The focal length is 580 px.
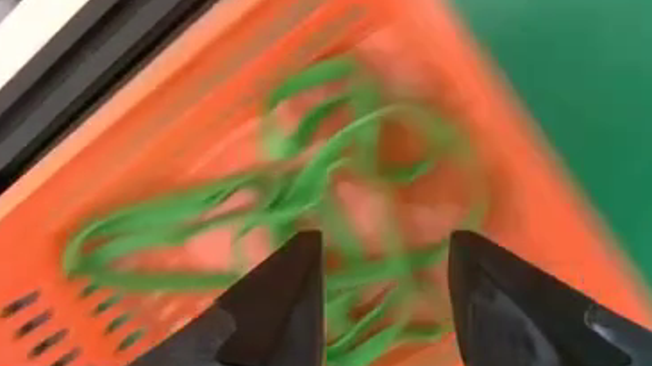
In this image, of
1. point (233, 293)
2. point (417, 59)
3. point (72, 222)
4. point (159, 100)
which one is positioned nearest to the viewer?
point (233, 293)

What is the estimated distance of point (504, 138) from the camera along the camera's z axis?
108 millimetres

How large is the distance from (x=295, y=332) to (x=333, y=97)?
0.321 feet

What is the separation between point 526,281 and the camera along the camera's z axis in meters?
0.08

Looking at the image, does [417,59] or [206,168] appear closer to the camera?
[417,59]

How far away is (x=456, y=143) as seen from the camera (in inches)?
6.27

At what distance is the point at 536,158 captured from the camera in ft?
0.35

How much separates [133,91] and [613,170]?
0.415 ft

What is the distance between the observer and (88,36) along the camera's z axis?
17.5 centimetres

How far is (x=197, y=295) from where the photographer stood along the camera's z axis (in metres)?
0.20

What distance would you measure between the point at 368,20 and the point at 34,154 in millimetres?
124

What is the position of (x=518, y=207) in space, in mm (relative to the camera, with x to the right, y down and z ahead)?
(53, 7, 160)

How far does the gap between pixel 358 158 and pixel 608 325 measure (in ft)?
0.33

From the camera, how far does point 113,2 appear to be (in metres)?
0.17

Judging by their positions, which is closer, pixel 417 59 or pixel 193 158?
pixel 417 59

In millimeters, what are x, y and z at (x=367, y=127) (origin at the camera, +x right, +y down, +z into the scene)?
(11, -15, 160)

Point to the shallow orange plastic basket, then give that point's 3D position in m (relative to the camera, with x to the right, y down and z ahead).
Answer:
(184, 125), at (-0.038, -0.016, 0.157)

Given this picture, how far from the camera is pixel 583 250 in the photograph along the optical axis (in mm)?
112
